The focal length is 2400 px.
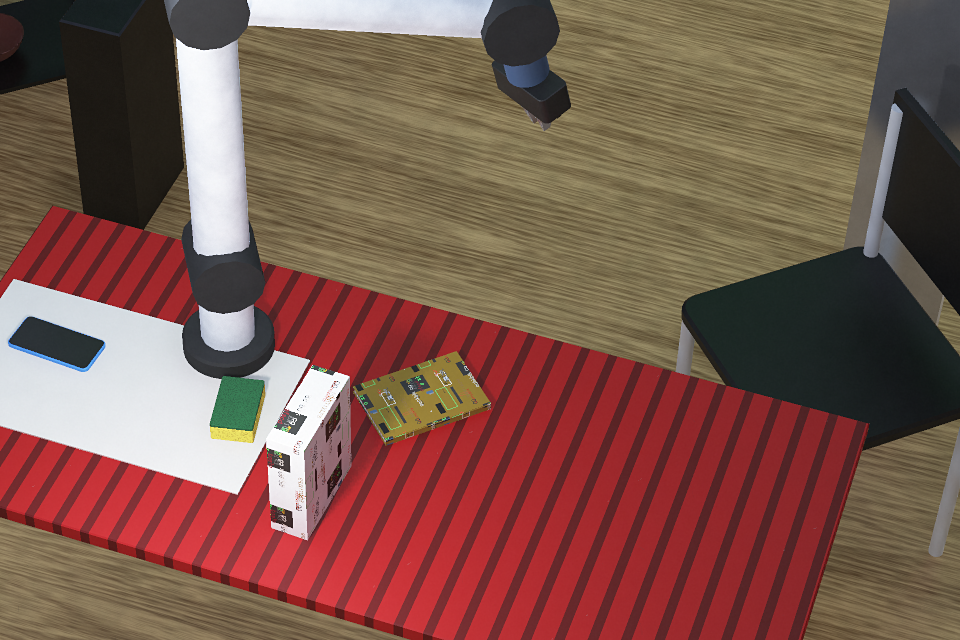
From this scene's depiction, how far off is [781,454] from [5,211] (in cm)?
220.1

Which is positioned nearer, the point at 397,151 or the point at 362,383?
the point at 362,383

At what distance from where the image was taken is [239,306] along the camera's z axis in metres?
3.63

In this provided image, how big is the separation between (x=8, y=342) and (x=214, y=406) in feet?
1.21

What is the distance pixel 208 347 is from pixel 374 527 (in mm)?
420

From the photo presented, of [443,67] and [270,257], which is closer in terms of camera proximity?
[270,257]

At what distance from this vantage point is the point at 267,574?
3.47m

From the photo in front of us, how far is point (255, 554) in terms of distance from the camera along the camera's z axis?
349.6 cm

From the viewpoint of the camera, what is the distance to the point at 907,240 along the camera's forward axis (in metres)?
4.38

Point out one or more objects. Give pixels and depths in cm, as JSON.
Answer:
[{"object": "sponge", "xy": [237, 409], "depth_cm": 364.3}, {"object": "phone", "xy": [56, 344], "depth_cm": 376.2}]

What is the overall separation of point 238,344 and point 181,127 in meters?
1.79

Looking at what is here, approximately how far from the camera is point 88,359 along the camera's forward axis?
374.1 cm

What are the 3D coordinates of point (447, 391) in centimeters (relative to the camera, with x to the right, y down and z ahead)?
(-5.0, 11.0, 371.2)

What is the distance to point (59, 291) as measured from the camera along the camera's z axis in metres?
3.85

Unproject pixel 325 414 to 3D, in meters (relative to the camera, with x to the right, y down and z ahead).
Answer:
(-0.220, 0.135, 3.421)

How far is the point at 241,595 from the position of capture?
177.58 inches

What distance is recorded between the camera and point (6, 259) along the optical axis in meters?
5.11

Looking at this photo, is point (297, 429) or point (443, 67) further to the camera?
point (443, 67)
